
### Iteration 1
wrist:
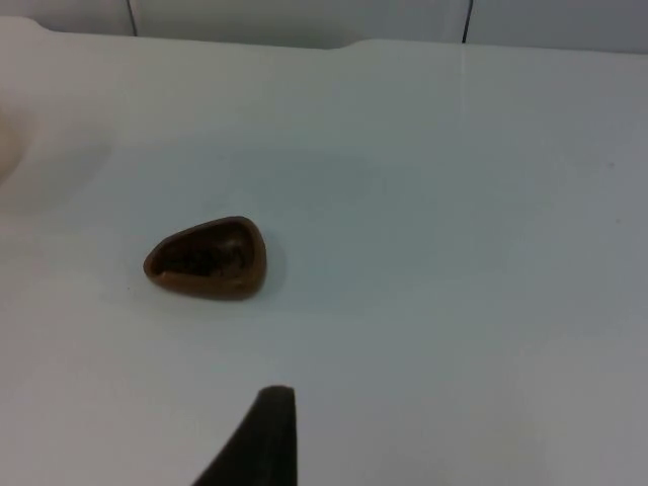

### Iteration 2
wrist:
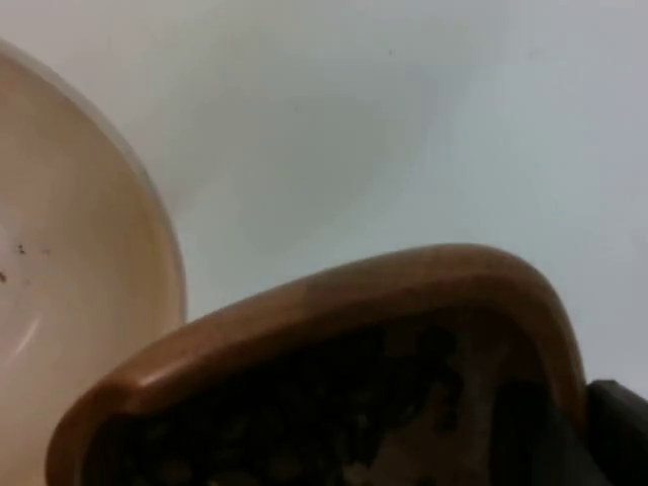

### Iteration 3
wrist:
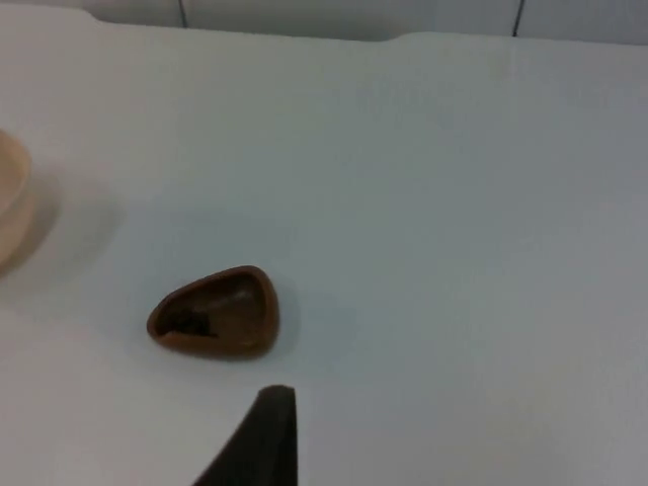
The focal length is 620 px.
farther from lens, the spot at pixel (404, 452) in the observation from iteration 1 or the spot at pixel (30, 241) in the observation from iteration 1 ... the spot at pixel (30, 241) in the observation from iteration 1
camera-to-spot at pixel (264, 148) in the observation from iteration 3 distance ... 60.1cm
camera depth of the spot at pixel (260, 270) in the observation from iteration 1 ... 47.4cm
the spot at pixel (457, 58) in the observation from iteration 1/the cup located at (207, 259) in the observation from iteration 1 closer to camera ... the cup located at (207, 259) in the observation from iteration 1
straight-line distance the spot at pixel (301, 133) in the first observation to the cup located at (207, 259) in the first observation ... 19.0cm
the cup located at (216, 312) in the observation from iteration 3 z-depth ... 46.8cm
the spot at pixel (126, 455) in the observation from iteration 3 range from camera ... 40.2cm
